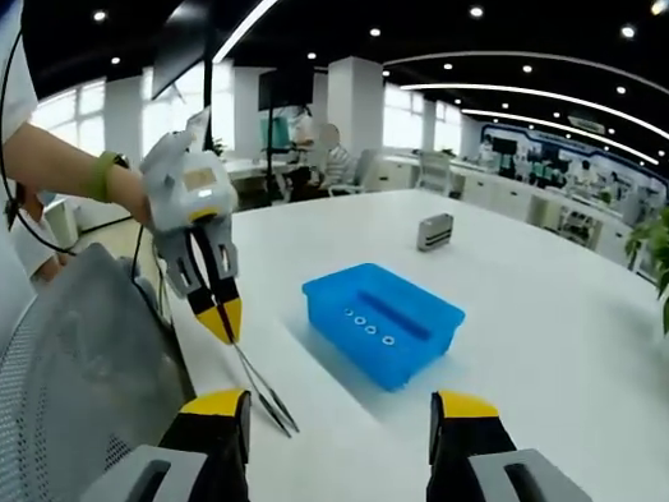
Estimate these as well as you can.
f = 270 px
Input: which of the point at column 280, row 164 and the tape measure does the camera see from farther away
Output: not in this picture
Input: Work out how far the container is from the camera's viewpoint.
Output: around 13.5 inches
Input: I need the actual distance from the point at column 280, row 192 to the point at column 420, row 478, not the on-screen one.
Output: around 100.6 inches
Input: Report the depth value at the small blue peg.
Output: not in view
